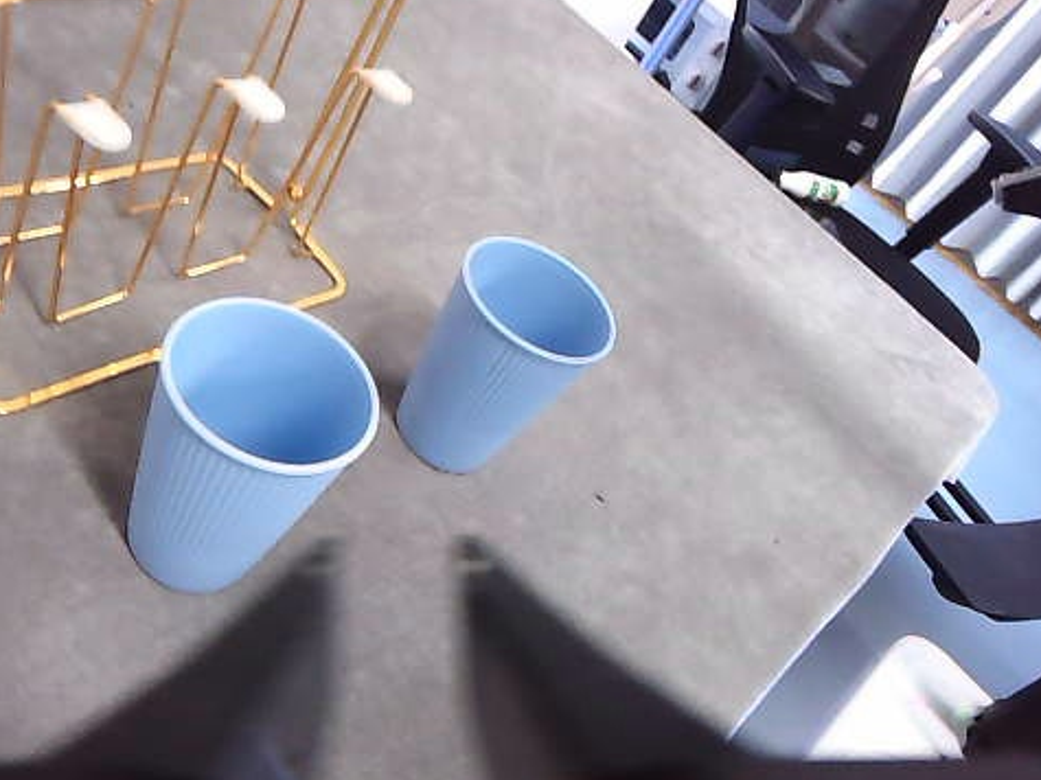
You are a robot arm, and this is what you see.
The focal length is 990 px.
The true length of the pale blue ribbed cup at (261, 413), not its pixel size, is 11.7 centimeters.
